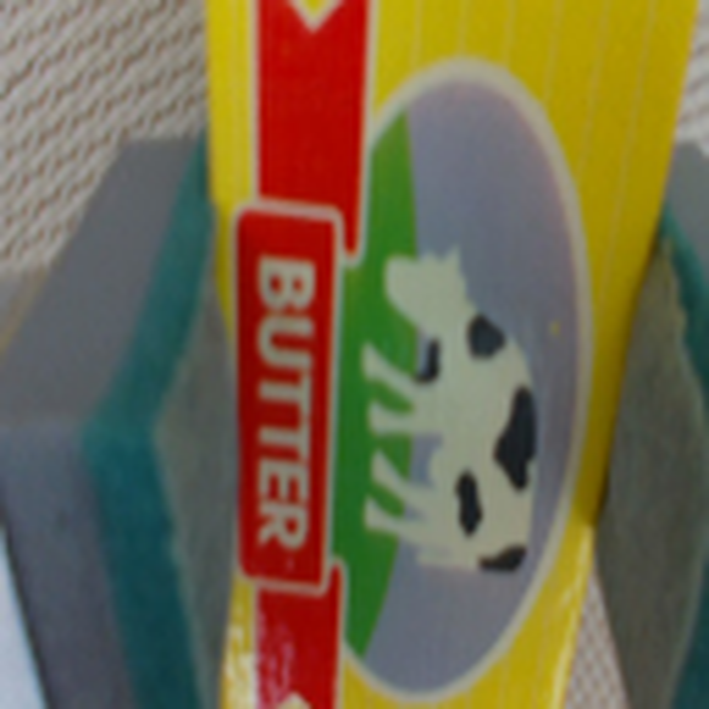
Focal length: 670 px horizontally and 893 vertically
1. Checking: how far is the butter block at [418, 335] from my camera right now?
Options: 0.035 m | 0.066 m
0.066 m
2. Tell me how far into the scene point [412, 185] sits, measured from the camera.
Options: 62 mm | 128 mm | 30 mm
62 mm
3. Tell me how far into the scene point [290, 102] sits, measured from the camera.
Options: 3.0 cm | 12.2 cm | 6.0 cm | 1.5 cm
6.0 cm
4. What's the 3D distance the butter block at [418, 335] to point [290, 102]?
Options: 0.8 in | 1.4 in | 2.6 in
0.8 in
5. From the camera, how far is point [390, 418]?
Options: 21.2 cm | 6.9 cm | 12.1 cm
6.9 cm
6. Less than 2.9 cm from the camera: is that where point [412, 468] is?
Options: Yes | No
No
